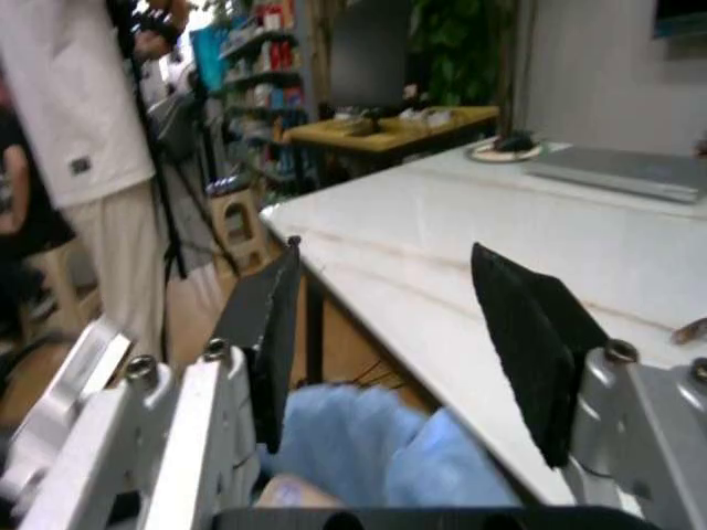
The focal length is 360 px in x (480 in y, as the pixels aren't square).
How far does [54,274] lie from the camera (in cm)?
210.3

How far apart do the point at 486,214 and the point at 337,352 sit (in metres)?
1.26

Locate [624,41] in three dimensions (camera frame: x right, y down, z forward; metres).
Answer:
(1.675, -1.020, 2.154)

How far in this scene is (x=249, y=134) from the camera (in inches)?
151.60

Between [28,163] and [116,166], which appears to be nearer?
[116,166]

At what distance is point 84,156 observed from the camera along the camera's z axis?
103.2cm

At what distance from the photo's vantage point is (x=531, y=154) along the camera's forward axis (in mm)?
912

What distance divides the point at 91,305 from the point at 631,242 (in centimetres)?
267.7

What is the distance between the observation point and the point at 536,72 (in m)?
2.70

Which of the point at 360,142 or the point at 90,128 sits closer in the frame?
the point at 90,128

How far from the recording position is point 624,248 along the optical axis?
47.7 cm

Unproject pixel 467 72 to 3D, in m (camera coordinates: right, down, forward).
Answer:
(0.868, -1.060, 2.612)

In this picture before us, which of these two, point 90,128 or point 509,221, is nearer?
point 509,221

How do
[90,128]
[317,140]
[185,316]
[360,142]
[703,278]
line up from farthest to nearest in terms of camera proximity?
[185,316], [317,140], [360,142], [90,128], [703,278]

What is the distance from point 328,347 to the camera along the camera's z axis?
181.9 cm

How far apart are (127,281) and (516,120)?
2756 mm

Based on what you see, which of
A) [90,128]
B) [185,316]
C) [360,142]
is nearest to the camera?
[90,128]

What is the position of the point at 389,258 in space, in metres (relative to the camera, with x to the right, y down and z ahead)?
(0.063, -0.008, 0.560)

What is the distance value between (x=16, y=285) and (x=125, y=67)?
1.65 meters

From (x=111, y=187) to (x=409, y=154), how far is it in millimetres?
1121

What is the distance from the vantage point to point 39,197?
202.0 centimetres

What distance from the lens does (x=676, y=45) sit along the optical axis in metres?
1.95

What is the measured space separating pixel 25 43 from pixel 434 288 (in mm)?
1154
